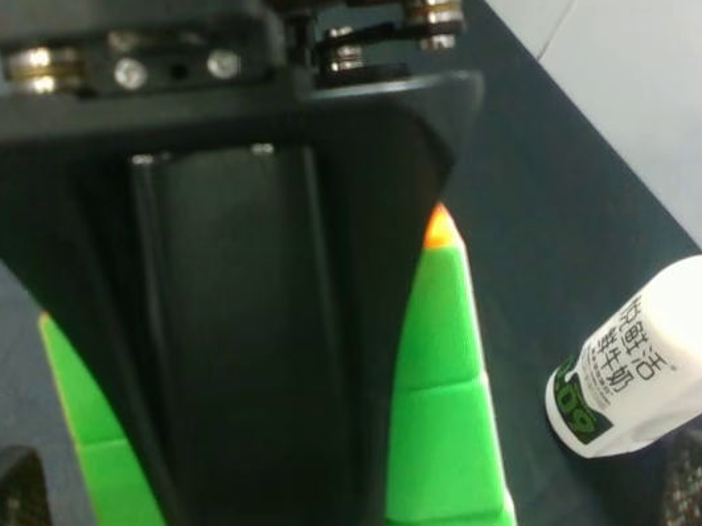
How far does the camera sit from the white bottle? Roughly is fine. Answer "missing" if you can't see it.
340 millimetres.
